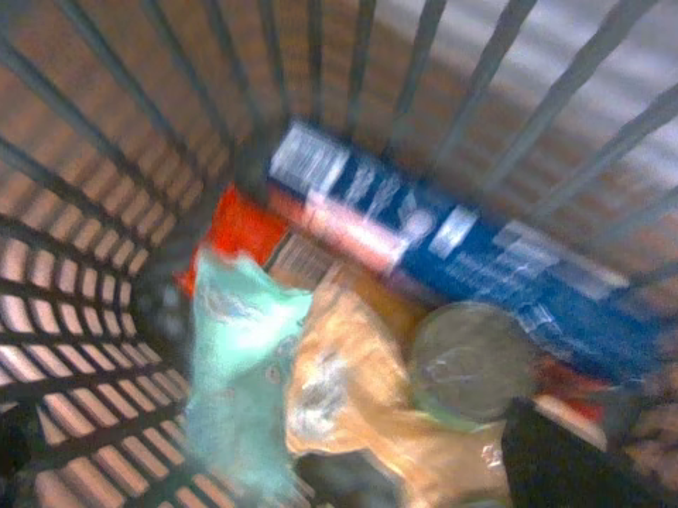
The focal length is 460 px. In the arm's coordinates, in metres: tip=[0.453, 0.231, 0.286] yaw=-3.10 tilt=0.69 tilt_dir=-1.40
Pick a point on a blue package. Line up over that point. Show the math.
Blue package: at (425, 239)
Going straight down, the gripper lands at: (311, 386)
Gap right in the picture ≈ 0.076 m
Gap up in the picture ≈ 0.094 m
Picture right, in the arm's axes = (cos(yaw), sin(yaw)) = (cos(-3.10), sin(-3.10)) = (-0.999, -0.042)
Picture up, in the arm's axes = (-sin(yaw), cos(yaw)) = (0.042, -0.999)
Move = gap right × picture right + gap up × picture up = 0.076 × (-0.999, -0.042) + 0.094 × (0.042, -0.999) = (-0.072, -0.097) m
New position = tip + move = (0.453, 0.231) + (-0.072, -0.097) = (0.381, 0.134) m
Length of the move = √((-0.072)² + (-0.097)²) = 0.121 m
Lined up before the move (within 0.02 m)? 0.121 ≥ 0.02, so no
